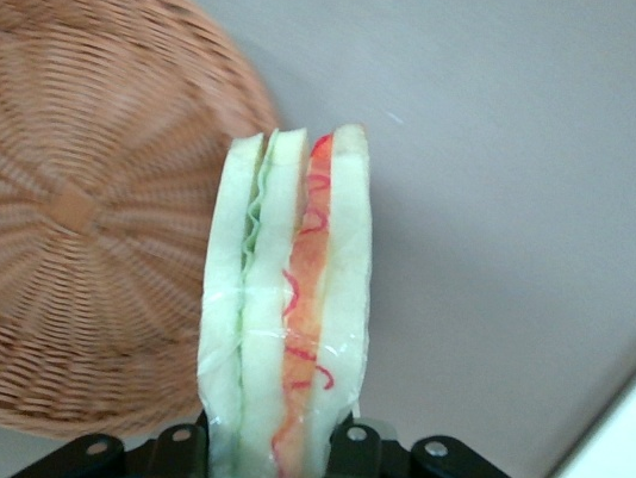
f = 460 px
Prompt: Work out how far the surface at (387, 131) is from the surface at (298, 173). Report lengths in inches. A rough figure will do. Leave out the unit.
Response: 6

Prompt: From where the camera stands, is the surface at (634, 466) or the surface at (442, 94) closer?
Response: surface at (442, 94)

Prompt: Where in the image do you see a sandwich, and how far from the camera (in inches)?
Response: (288, 312), 5 in

